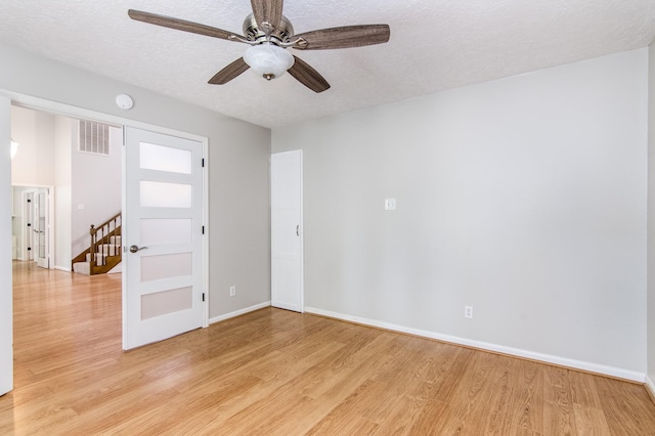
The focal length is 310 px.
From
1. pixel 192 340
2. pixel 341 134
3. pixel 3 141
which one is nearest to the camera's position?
pixel 3 141

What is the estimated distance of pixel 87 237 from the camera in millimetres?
7574

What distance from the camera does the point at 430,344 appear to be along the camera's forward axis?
3.16 meters

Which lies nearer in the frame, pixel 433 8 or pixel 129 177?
pixel 433 8

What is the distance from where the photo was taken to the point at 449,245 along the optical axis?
125 inches

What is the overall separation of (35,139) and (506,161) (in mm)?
9835

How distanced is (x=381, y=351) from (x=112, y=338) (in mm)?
2826

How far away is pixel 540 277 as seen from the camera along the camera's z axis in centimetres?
275

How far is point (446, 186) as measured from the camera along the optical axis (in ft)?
10.5

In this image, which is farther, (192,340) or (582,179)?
(192,340)

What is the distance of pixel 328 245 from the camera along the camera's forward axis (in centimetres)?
404

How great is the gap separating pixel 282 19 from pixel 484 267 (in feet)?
8.77

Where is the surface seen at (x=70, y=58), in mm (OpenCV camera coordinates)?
(-2079, -1285, 2529)

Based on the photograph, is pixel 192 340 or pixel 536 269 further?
pixel 192 340

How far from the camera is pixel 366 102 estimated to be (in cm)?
353

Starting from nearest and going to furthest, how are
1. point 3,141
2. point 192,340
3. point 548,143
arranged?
point 3,141 → point 548,143 → point 192,340

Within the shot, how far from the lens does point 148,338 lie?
3.19 meters

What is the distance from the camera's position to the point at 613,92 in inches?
97.7

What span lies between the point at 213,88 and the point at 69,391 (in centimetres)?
278

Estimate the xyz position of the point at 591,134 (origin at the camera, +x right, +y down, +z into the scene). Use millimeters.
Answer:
(2150, -681, 2555)

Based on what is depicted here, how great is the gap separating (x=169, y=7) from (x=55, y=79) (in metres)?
1.44

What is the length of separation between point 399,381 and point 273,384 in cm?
98

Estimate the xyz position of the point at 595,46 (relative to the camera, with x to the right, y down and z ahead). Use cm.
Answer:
(201, -129, 235)
